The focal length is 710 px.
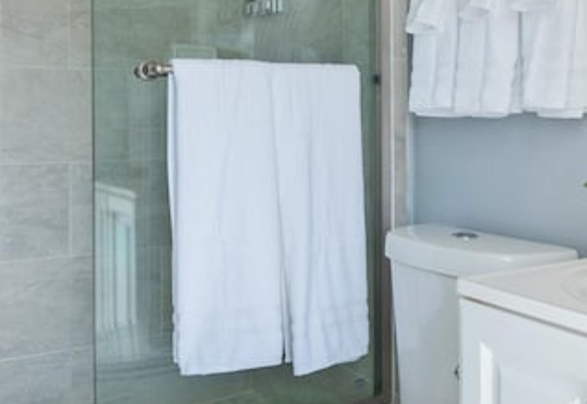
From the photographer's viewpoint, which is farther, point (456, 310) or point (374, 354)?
point (374, 354)

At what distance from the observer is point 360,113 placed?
1.88 metres

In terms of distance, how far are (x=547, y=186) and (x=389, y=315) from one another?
0.61m

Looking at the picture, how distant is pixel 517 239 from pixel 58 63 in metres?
1.47

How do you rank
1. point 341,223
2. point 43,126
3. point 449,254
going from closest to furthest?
point 449,254 → point 341,223 → point 43,126

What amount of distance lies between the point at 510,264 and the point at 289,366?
651mm

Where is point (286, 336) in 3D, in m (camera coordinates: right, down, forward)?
(-0.02, 0.32, 1.79)

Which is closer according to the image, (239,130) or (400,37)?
(239,130)

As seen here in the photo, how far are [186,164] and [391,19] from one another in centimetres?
76

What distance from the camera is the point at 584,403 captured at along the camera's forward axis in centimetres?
100

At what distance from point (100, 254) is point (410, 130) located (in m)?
0.91

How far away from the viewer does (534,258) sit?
1465 mm

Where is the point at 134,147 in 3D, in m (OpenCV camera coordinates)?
(-0.36, -0.13, 1.61)

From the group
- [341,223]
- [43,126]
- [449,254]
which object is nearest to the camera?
[449,254]

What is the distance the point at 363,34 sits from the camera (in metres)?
1.92

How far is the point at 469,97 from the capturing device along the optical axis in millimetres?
1658

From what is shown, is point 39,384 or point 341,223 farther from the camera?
point 39,384

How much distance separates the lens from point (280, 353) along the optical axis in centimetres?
177

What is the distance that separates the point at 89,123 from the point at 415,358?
1.25 m

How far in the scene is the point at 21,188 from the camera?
2216 millimetres

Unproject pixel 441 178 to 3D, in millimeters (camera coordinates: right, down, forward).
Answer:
(401, -65, 1925)

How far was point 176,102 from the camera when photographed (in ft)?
5.18

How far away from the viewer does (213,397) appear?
177 cm
